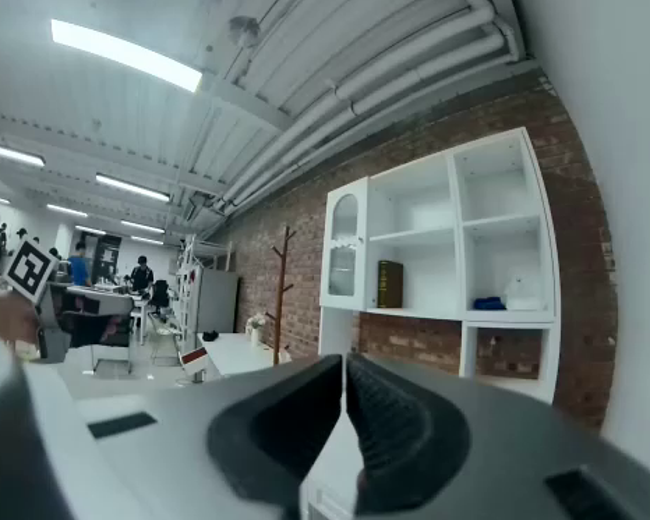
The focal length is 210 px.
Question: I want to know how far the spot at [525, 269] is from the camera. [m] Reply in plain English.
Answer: Along the camera's viewing axis, the spot at [525, 269] is 0.600 meters out.

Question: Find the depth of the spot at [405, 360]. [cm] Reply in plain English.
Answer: The distance from the camera to the spot at [405, 360] is 101.6 centimeters.

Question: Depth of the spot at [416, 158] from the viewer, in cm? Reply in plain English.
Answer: The spot at [416, 158] sits 114.3 centimeters from the camera.

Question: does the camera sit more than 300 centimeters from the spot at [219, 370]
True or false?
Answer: false

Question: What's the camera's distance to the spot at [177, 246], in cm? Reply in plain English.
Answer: The distance from the camera to the spot at [177, 246] is 450.9 centimeters.

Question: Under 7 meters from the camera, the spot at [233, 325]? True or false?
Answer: true

